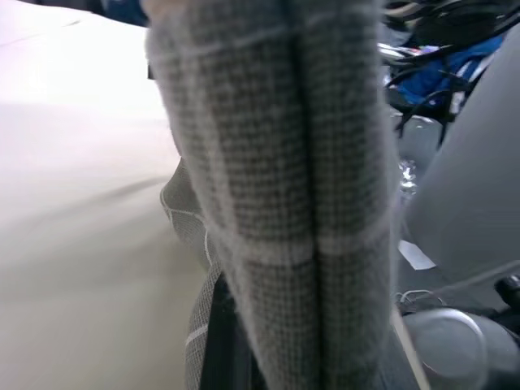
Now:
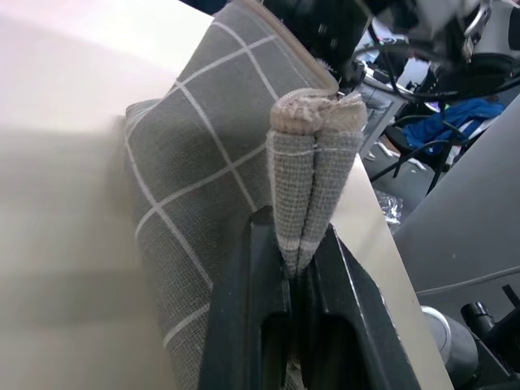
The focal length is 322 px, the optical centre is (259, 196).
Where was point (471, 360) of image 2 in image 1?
[515, 366]
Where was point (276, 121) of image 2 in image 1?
moved
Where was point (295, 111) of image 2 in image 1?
moved
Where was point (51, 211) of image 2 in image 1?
out of view
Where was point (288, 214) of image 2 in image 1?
moved
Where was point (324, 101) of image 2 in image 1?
moved
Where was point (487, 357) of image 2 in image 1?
out of view
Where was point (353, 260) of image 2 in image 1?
on the gripper
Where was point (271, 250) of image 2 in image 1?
on the gripper
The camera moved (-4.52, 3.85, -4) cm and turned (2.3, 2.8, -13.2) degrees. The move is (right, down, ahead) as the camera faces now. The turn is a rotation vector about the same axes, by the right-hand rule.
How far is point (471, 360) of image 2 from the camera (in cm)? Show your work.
Match in image 1: (515, 366)
Lens distortion: small
Without the rotation = (515, 366) rotated by (-2.3, -2.8, 13.2) degrees = (451, 429)
Parallax in y = 429 - 360 = 69 px
Pixels from centre = 429 - 196 = 233 px
Depth = (focal length · move down - pixels from centre · move ahead) / parallax = (322 · 3.85 - 233 · (-4)) / 69 = (1239.7 - (-932)) / 69 = 2171.7 / 69 = 31.5 cm
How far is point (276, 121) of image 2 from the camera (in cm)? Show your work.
Match in image 1: it moved, so can't triangulate
Estimated depth ≈ 5.9 cm
